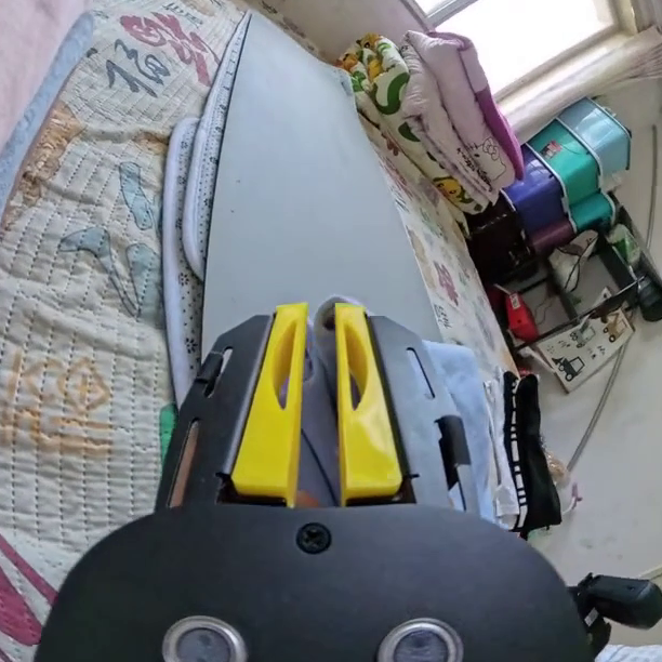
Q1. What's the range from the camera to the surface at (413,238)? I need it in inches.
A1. about 32.1 in

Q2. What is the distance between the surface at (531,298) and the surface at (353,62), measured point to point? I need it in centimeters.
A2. about 234.5 cm

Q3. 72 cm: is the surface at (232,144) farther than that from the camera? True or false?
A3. false

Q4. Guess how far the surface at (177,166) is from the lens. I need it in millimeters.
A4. about 280 mm

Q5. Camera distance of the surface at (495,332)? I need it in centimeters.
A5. about 129.3 cm

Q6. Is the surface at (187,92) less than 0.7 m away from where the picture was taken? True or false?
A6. true

